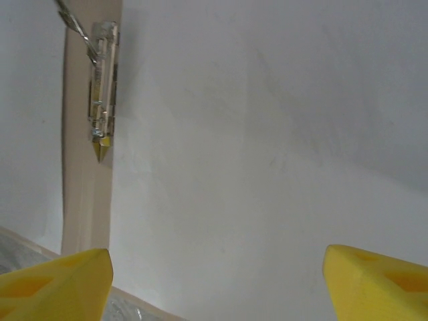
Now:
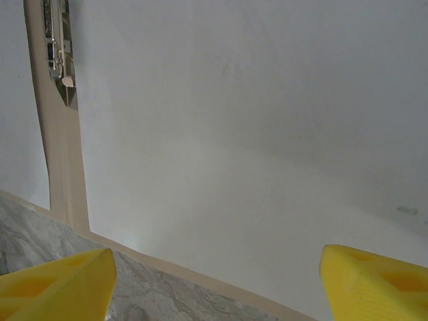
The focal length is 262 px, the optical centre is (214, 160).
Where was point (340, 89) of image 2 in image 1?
hidden
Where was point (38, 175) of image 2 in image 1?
[50, 218]
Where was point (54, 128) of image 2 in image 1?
[79, 179]
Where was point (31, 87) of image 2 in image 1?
[58, 133]
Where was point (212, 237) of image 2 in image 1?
out of view
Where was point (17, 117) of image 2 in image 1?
[34, 157]
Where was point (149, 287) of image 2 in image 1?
out of view
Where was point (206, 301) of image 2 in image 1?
out of view
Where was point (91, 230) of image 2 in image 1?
hidden
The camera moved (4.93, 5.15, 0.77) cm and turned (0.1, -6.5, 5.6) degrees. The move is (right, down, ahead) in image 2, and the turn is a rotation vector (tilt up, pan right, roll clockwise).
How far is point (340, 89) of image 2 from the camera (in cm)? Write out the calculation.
In image 1: hidden, so can't triangulate
Estimated depth ≈ 10.9 cm
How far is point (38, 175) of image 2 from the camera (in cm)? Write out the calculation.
In image 1: (50, 218)
Lens distortion: small
Corrected for the turn = (50, 218) rotated by (-0.1, 6.5, -5.6) degrees = (95, 228)
Disparity in x = 95 - 38 = 57 px
Pixels from centre = 95 - 214 = -119 px
Depth = (focal length · move right - pixels from centre · move ahead) / disparity = (262 · 4.93 - (-119) · 0.77) / 57 = (1291.66 - (-91.63)) / 57 = 1383.29 / 57 = 24.3 cm
